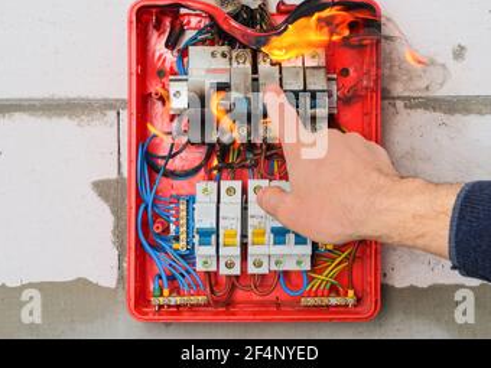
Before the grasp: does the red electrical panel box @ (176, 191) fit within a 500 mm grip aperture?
Yes.
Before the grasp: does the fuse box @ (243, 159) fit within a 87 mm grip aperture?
No.
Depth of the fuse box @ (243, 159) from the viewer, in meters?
0.715
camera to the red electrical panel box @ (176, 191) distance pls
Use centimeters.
71.9
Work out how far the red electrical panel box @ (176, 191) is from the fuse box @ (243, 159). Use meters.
0.062
